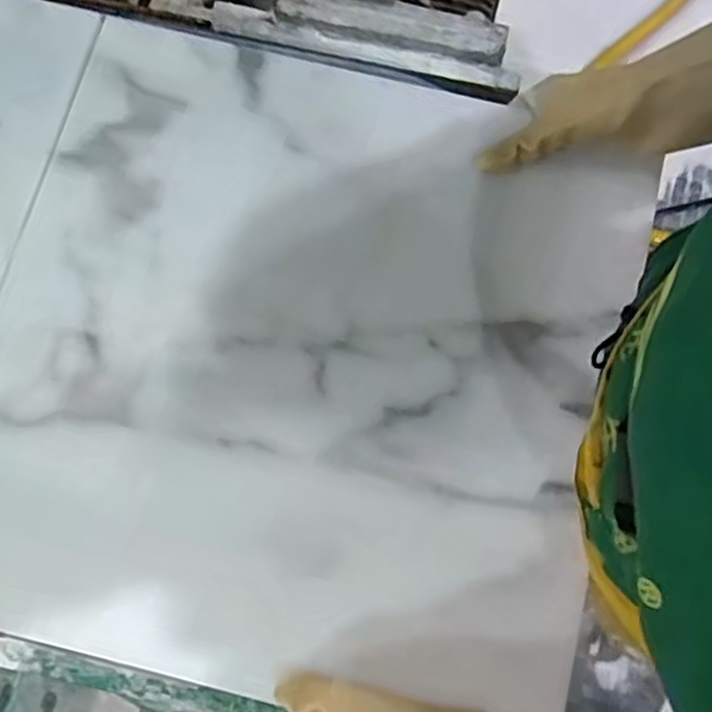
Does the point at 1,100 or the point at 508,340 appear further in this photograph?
the point at 1,100

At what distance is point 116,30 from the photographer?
0.599 metres

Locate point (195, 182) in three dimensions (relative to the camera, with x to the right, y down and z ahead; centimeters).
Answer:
(-12.0, -13.3, 57.2)

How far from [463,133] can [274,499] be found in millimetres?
306

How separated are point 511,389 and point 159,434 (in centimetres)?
24.9

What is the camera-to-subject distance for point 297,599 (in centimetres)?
50.7

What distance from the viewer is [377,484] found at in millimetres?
522

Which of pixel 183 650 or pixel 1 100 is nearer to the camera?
pixel 183 650

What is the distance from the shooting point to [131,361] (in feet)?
1.791

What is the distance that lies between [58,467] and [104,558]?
0.070 metres

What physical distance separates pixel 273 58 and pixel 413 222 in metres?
0.176

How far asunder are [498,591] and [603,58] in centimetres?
121.4

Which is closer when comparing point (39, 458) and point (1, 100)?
point (39, 458)

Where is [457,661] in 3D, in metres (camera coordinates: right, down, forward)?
(0.067, 0.199, 0.491)

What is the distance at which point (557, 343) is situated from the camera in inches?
20.83

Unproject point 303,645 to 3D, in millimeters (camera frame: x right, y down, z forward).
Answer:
(-33, 189, 501)

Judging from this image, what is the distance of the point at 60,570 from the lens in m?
0.509

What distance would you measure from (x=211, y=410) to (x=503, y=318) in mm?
219

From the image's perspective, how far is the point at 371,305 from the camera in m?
0.543

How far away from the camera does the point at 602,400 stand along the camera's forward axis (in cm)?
43.8

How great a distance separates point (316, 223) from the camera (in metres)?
0.556
